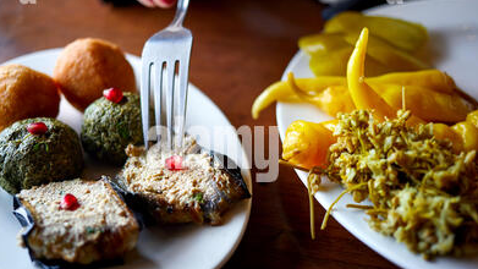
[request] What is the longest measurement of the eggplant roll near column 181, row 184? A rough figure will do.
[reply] My estimate is 69 mm.
